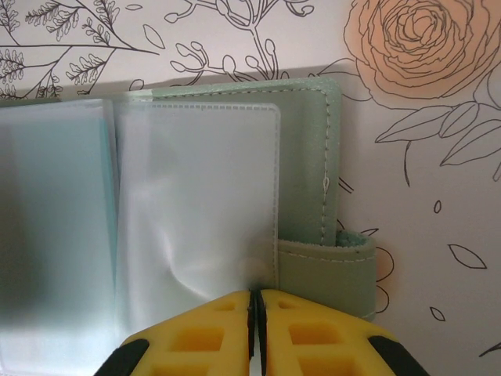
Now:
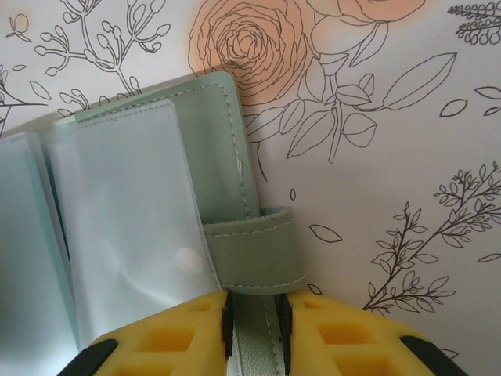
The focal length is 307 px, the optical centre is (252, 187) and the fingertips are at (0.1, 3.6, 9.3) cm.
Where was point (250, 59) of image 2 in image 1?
[422, 44]
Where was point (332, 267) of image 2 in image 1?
[464, 295]
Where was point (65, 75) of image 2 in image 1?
[187, 24]
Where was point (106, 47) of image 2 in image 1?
[244, 1]
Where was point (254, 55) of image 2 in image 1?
[428, 40]
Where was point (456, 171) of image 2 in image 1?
out of view
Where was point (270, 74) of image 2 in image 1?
[444, 66]
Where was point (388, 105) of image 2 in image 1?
out of view
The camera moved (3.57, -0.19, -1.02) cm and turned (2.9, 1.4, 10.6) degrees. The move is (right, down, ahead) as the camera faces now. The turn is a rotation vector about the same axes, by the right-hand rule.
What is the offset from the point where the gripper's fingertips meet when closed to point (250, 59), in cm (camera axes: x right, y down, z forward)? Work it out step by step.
Match in image 1: (422, 44)
Lens distortion: small
Without the rotation = (422, 44) rotated by (-2.9, -1.4, -10.6) degrees = (382, 37)
Parallax in x = 382 - 250 = 132 px
Pixels from centre = 382 - 252 = 130 px
Depth = (focal length · move right - pixels from centre · move ahead) / parallax = (307 · 3.57 - 130 · (-1.02)) / 132 = (1095.99 - (-132.6)) / 132 = 1228.59 / 132 = 9.3 cm
Right of the camera = (x - centre x) · depth / focal length = (250 - 252) · 9.3 / 307 = -0.1 cm
Down from the camera = (y - centre y) · depth / focal length = (59 - 187) · 9.3 / 307 = -3.9 cm
Offset = (right, down, depth) - fingertips = (-0.1, -3.9, 9.3) - (0.1, 3.6, 9.3) = (-0.2, -7.5, 0.0) cm
Between the fingers? no
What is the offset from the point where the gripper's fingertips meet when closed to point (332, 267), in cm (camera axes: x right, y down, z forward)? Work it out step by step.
Match in image 1: (464, 295)
Lens distortion: small
Without the rotation = (464, 295) rotated by (-2.9, -1.4, -10.6) degrees = (474, 270)
Parallax in x = 474 - 332 = 142 px
Pixels from centre = 474 - 252 = 222 px
Depth = (focal length · move right - pixels from centre · move ahead) / parallax = (307 · 3.57 - 222 · (-1.02)) / 142 = (1095.99 - (-226.44)) / 142 = 1322.43 / 142 = 9.3 cm
Right of the camera = (x - centre x) · depth / focal length = (332 - 252) · 9.3 / 307 = 2.4 cm
Down from the camera = (y - centre y) · depth / focal length = (267 - 187) · 9.3 / 307 = 2.4 cm
Offset = (right, down, depth) - fingertips = (2.4, 2.4, 9.3) - (0.1, 3.6, 9.3) = (2.3, -1.2, 0.0) cm
Between the fingers? maybe
